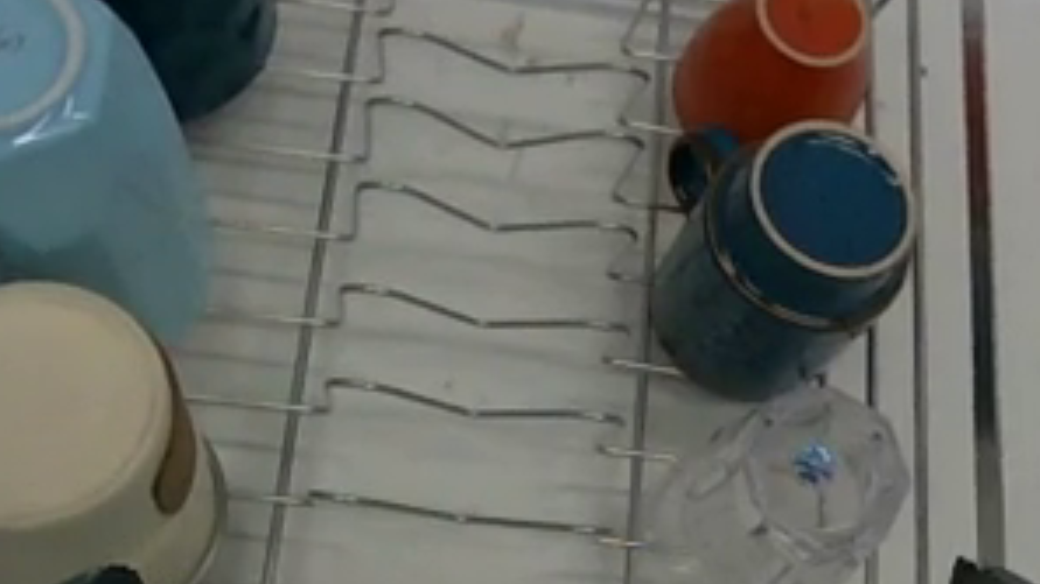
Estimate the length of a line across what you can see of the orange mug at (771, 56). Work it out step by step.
True span ≈ 5.6 cm
Opposite edges: (705, 23), (859, 100)
Apparent span = sqrt((859 - 705)^2 + (100 - 23)^2) = 172 px
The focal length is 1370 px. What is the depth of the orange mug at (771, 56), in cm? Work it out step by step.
Distance from the camera = focal length * true span / apparent span = 1370 * 5.6 / 172 = 44.6 cm
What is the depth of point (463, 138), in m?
0.49
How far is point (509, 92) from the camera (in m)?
0.50
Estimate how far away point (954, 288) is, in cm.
50.5
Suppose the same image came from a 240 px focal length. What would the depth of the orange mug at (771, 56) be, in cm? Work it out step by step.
Distance from the camera = focal length * true span / apparent span = 240 * 5.6 / 172 = 7.8 cm
